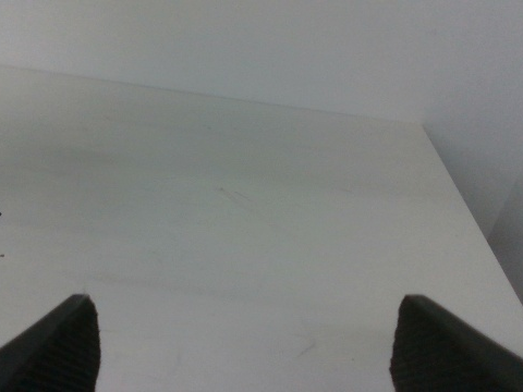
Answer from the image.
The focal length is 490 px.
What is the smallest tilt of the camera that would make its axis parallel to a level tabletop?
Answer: About 31 degrees.
